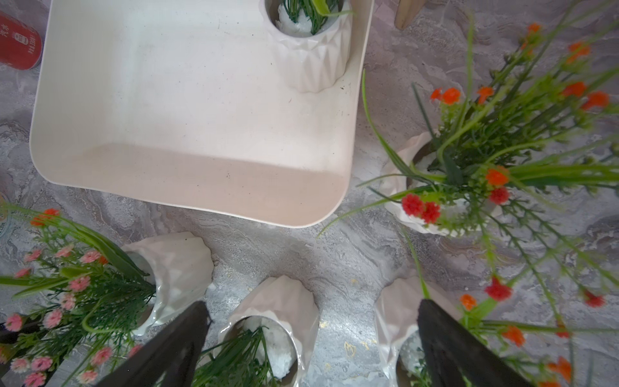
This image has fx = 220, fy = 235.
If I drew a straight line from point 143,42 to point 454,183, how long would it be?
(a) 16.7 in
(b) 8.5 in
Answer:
a
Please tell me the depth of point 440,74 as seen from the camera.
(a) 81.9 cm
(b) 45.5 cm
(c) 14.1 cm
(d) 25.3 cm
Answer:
d
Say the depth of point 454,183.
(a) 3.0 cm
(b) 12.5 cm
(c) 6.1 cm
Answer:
b
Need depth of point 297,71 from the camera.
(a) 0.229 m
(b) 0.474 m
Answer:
a
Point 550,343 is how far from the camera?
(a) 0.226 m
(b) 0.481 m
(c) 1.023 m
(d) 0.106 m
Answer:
a
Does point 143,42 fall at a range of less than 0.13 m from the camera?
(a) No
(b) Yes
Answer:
a
